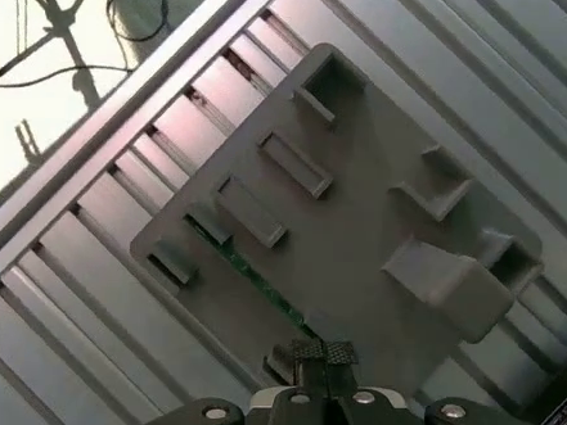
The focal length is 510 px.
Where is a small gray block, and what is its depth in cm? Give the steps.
Position in the image: (453, 284)
Endpoints: (430, 306), (471, 258)
Size in pixels = √((471 − 430)² + (306 − 258)²) = 63 px
Physical size ≈ 2.7 cm
Distance = focal length × physical size / size in pixels = 510 × 2.7 / 63 = 21.9 cm
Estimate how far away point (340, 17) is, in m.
0.373
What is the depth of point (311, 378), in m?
0.139
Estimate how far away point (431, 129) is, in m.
0.366
